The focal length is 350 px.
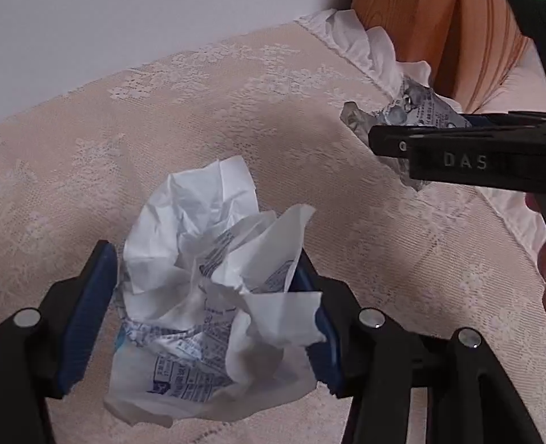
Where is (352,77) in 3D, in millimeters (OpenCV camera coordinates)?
(91, -150, 350)

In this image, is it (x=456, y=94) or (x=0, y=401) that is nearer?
(x=0, y=401)

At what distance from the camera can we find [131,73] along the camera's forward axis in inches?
11.22

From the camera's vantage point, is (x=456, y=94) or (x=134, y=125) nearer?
(x=134, y=125)

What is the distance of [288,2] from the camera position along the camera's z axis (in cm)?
35.3

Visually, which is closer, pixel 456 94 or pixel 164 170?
pixel 164 170

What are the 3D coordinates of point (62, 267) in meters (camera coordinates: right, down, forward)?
(-0.131, 0.033, 0.194)

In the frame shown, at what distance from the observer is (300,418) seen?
188 millimetres

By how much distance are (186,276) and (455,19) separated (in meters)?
0.515

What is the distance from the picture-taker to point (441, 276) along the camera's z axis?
0.833 feet

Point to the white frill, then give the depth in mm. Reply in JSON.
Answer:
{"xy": [375, 52], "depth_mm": 369}

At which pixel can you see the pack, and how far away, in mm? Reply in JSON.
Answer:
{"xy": [421, 106], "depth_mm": 222}

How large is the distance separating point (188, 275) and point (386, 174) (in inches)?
8.87

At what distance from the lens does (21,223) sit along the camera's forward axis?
0.647 feet

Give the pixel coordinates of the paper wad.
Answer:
[215, 303]

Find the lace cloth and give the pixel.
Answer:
[32,195]

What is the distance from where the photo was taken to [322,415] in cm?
19.0

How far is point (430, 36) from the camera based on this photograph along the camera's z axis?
387mm

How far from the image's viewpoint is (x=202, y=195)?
12.8 cm

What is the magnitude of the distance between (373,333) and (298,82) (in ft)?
0.965

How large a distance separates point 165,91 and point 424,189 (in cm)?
24.6
